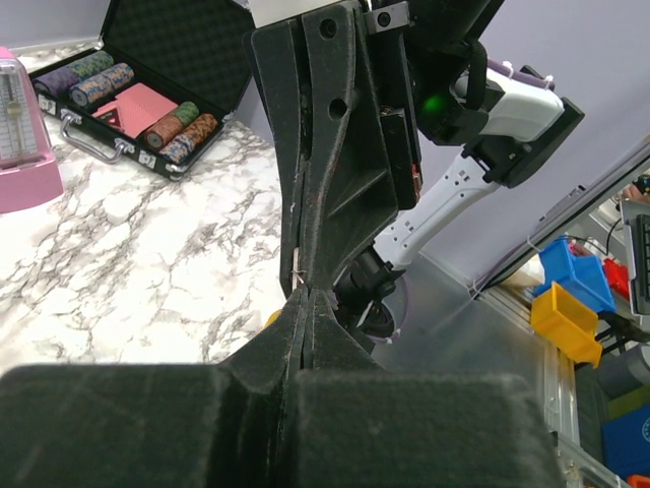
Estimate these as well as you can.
the surface at <476, 118> depth estimate: 29.4 centimetres
measured depth of the surface at <36, 16>: 74.0 centimetres
proximity winner the surface at <287, 46> vs the surface at <220, 124>: The surface at <287, 46>
the surface at <397, 132> camera range: 19.3 centimetres
farther from viewpoint the surface at <465, 18> vs the surface at <566, 370>: The surface at <566, 370>
